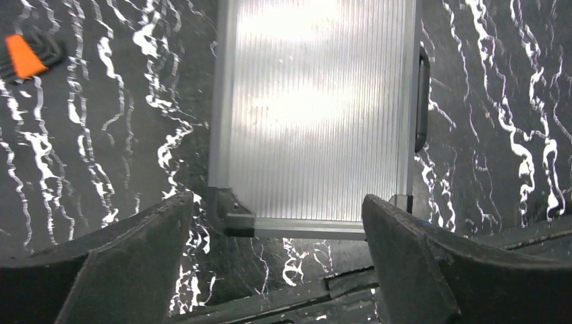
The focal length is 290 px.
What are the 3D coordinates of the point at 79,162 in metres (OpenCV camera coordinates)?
(-0.257, -0.003, 0.369)

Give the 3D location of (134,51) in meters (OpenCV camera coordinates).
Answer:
(-0.188, -0.146, 0.373)

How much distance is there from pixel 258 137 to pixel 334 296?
249 millimetres

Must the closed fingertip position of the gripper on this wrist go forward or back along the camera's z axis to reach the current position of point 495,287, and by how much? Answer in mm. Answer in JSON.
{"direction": "back", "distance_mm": 93}

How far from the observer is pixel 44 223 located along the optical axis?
36.6cm

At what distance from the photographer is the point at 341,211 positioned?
0.284m

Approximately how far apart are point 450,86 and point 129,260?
17.18 inches

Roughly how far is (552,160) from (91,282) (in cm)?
54.3

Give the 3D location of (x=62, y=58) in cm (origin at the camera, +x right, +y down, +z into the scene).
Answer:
(-27.8, -13.6, 36.7)

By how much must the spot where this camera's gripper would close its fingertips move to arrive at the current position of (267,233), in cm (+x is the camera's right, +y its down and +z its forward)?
(-1.1, 5.0, 13.7)

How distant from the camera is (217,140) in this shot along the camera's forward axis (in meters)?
0.284

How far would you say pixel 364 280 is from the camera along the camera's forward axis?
0.393 m

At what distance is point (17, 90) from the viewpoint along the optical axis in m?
0.364

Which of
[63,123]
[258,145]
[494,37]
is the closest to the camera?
[258,145]

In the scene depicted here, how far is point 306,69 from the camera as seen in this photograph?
0.286 metres

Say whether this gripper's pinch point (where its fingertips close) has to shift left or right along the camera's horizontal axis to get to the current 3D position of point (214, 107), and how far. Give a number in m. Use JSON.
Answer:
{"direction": "left", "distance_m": 0.063}

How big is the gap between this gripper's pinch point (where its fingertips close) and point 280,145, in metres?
0.140

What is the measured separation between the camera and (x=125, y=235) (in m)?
0.089

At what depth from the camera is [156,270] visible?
0.351 feet

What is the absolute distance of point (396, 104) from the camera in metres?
0.290

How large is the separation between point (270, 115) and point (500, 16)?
1.216 ft

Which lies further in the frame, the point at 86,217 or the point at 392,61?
the point at 86,217

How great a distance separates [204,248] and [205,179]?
0.299 feet

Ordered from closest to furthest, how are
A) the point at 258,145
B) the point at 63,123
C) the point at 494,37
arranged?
the point at 258,145 < the point at 63,123 < the point at 494,37

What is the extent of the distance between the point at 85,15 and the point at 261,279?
0.410 m

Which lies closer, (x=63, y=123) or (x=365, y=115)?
(x=365, y=115)

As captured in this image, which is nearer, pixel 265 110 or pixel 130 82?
pixel 265 110
